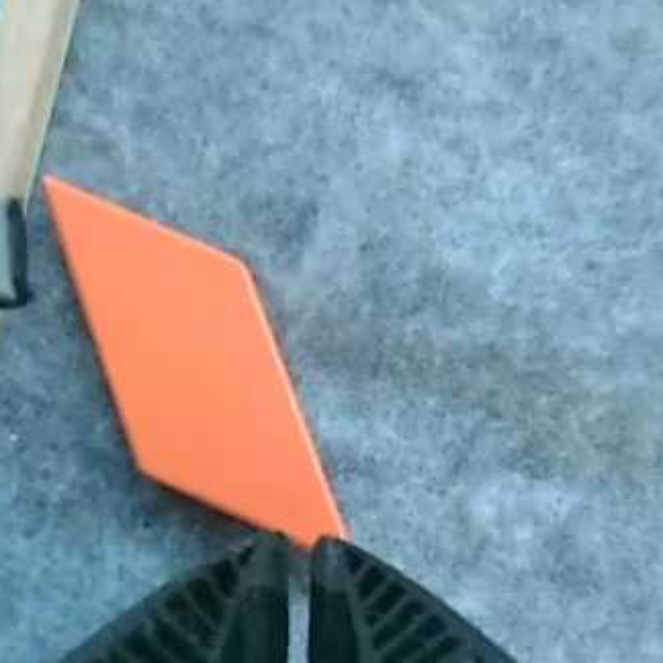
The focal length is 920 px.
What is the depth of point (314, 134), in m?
0.155
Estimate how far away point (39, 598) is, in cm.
13.7
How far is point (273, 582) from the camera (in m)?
0.116
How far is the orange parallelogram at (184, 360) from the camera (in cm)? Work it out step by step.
True size ~ 2.5 cm
Edge pixels: (110, 388), (271, 329)
Size in the image = sqrt((271 - 110)**2 + (388 - 329)**2) = 171 px
Distance from the camera = focal length * true size / size in the image = 920 * 2.5 / 171 = 13.5 cm
